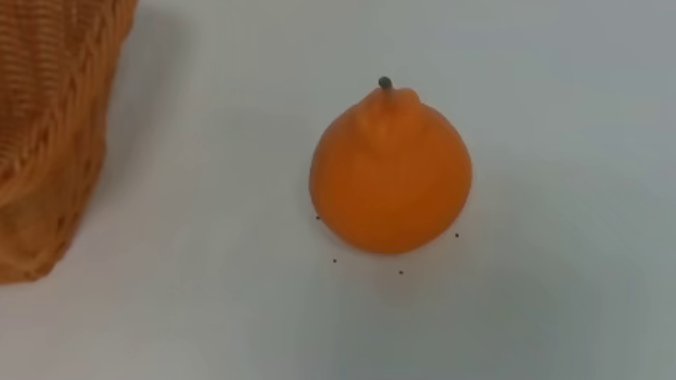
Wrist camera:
**Question:** gripper aperture needed for the orange, in centimetres? Return JSON.
**Answer:** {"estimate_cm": 8.1}

**Question:** Find the distance between the worktop and the camera. (in centimetres) Return JSON.
**Answer:** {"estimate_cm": 44.8}

**Question:** Give me the depth of the orange. (in centimetres) Return JSON.
**Answer:** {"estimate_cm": 44.9}

